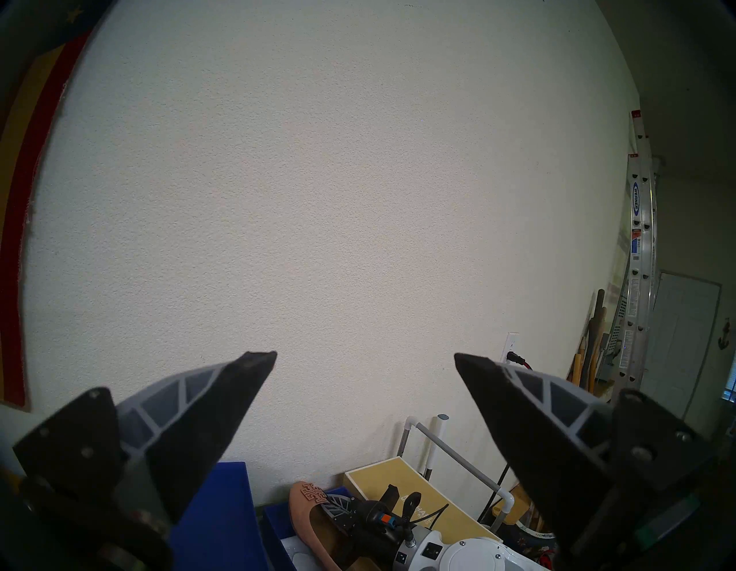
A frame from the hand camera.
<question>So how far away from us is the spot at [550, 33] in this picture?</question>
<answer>728 mm.</answer>
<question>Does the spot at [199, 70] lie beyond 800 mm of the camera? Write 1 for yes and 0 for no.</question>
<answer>0</answer>
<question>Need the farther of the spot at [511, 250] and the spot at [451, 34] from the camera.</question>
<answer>The spot at [511, 250].</answer>
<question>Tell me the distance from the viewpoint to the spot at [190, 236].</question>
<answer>354 mm.</answer>
